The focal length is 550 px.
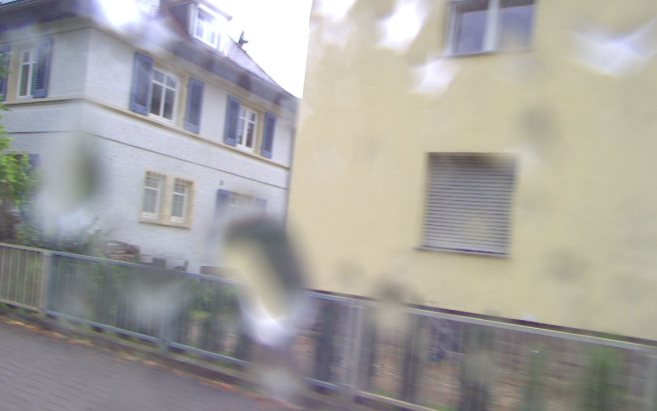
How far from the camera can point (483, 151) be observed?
8453 millimetres

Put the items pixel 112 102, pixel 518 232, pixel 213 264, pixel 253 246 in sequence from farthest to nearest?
1. pixel 253 246
2. pixel 213 264
3. pixel 112 102
4. pixel 518 232

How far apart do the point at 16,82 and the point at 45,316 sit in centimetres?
1046

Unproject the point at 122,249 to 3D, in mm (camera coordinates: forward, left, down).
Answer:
(14264, 5391, 1116)

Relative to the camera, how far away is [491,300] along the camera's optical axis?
8.10m

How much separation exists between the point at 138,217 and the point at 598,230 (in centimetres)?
1157

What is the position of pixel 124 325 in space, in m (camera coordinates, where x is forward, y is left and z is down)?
(6.63, 2.51, 1.42)

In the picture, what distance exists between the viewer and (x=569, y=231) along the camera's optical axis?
25.4 feet

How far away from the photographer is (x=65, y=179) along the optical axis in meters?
13.7

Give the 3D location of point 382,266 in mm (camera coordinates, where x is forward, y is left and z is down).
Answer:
(9033, -889, 968)

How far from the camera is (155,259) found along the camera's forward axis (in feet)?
49.3

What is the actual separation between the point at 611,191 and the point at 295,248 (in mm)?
5099

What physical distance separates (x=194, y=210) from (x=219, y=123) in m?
2.82

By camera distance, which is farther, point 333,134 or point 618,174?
point 333,134

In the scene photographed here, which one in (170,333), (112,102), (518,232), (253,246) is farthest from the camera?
(253,246)

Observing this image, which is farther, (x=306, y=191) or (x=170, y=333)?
(x=306, y=191)

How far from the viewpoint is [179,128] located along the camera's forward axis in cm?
1610

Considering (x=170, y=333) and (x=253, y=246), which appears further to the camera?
(x=253, y=246)

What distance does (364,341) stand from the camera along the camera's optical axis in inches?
185

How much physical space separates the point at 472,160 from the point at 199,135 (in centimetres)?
1021

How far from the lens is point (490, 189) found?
28.2 ft

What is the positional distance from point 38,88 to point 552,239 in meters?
13.0

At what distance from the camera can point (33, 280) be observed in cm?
738
